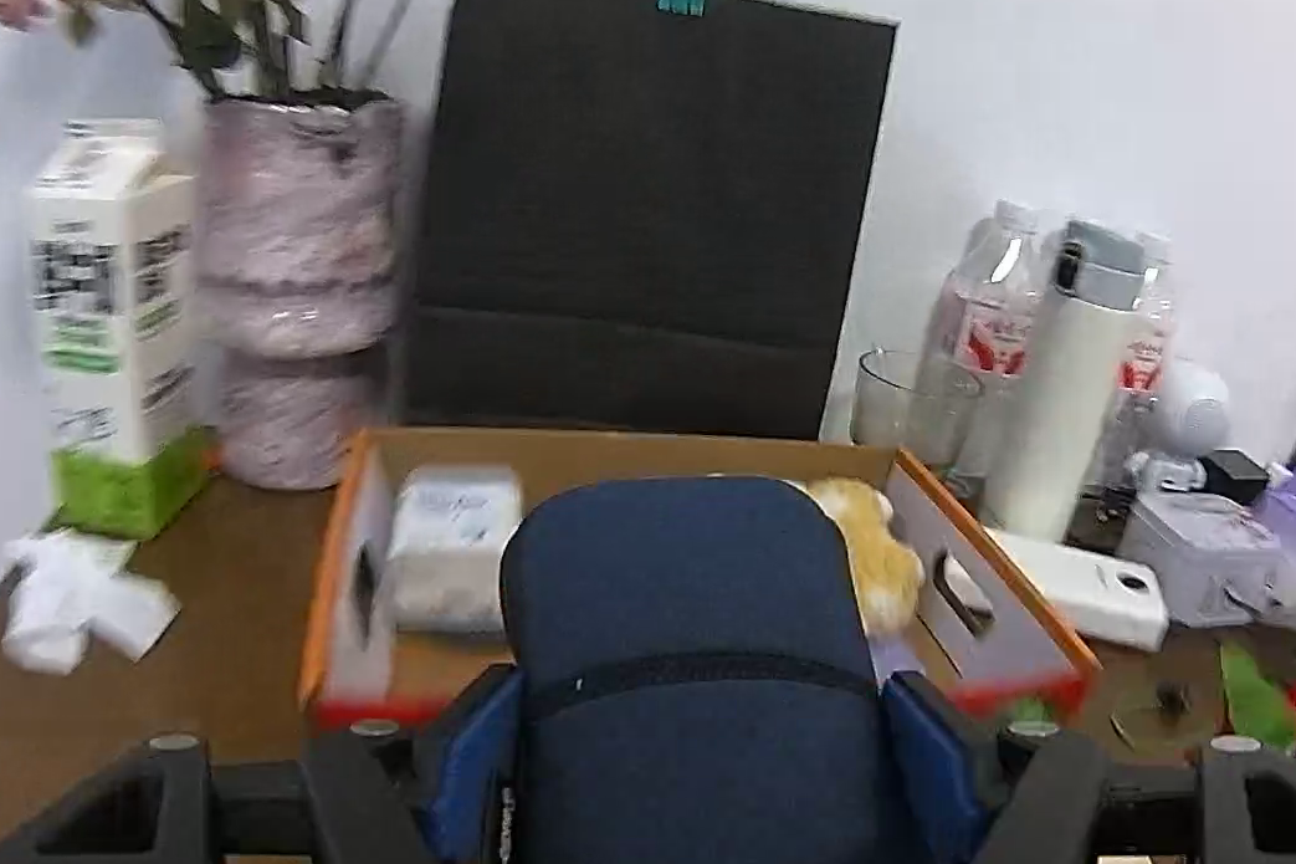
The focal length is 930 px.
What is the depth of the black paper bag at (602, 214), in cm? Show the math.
Physical size ≈ 24.6 cm
Endpoints: (423, 186), (855, 254)
Size in pixels = √((855 - 423)² + (254 - 186)²) = 437 px
Distance from the camera = focal length · physical size / size in pixels = 930 · 24.6 / 437 = 52.4 cm
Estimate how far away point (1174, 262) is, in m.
0.68
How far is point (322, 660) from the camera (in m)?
0.31
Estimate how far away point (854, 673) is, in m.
0.14
